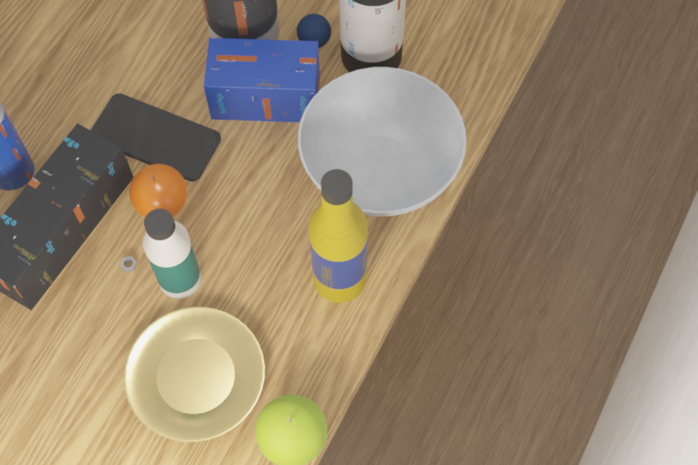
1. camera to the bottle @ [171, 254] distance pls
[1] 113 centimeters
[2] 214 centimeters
1
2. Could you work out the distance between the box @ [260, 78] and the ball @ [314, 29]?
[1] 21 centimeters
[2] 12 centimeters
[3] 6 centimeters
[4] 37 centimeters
2
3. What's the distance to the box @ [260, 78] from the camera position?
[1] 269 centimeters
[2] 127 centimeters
2
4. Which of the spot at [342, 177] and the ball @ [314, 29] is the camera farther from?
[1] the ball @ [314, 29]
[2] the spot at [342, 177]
1
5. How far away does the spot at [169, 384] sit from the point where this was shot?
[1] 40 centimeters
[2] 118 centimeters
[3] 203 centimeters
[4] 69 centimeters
2
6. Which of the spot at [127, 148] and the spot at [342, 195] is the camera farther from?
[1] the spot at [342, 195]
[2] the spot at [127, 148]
2
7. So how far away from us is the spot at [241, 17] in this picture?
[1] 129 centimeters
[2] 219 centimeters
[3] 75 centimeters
1
